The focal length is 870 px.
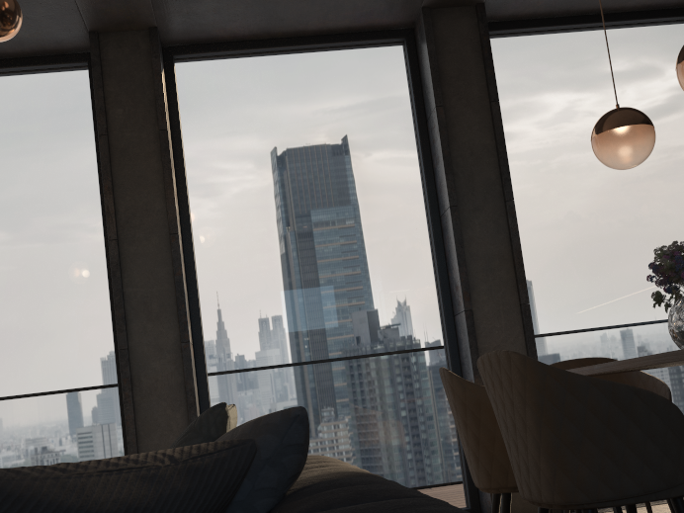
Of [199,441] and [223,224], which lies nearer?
[199,441]

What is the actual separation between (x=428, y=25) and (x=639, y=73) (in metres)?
1.44

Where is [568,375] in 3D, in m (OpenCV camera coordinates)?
(0.59, 0.31, 2.27)

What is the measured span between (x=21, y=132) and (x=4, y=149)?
0.14 m

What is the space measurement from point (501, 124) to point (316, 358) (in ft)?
5.68

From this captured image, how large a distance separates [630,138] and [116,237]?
2758 mm

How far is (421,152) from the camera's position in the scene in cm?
532

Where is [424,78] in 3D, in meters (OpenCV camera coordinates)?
(0.49, -1.06, 5.31)

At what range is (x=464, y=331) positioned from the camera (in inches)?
195

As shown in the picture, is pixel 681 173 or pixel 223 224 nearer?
pixel 223 224

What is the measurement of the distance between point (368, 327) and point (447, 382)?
2.12 metres

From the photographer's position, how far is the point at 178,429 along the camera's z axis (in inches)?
183

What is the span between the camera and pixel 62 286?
4.99 meters

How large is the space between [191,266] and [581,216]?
7.82ft

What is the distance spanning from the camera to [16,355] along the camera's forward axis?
4.89 m

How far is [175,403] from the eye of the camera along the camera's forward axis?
466cm

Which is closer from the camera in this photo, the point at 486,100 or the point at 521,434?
the point at 521,434

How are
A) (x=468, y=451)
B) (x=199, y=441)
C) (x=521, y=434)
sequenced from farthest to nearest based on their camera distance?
(x=468, y=451)
(x=521, y=434)
(x=199, y=441)

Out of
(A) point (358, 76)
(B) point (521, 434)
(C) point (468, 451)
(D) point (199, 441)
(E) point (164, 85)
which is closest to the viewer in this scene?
(D) point (199, 441)

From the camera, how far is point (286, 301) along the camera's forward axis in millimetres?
5104

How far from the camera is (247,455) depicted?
137 cm

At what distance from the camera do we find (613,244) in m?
5.37

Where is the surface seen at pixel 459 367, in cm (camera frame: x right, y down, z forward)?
(69, 65, 509)
